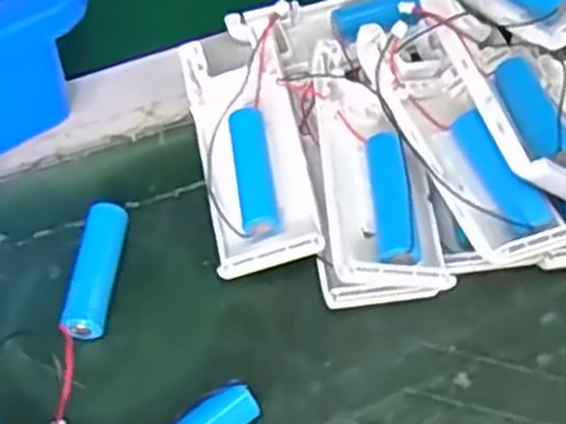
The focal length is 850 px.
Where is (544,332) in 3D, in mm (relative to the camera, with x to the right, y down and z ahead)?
(91, 42, 296)

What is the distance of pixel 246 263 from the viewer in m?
0.301

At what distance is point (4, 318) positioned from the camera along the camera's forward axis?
0.980ft

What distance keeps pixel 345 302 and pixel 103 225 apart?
92 millimetres

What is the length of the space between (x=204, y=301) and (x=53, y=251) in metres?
0.060

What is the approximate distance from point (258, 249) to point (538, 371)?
0.345 ft

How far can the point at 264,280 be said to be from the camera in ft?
1.012

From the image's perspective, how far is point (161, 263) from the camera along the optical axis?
0.312 m

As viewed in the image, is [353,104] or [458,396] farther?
[353,104]

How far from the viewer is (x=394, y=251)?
284mm

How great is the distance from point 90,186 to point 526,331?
171 millimetres

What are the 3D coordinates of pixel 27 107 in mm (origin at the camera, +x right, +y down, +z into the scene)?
(-97, -40, 322)

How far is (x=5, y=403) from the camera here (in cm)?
28.2

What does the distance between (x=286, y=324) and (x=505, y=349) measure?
0.250 feet

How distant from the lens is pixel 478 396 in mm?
284

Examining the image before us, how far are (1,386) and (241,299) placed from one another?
87 mm

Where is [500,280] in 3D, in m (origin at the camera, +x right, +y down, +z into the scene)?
(0.079, 0.025, 0.309)

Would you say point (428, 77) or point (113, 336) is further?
point (428, 77)

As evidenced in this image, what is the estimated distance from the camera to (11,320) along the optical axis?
298 millimetres

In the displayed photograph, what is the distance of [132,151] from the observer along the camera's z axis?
33.5 centimetres
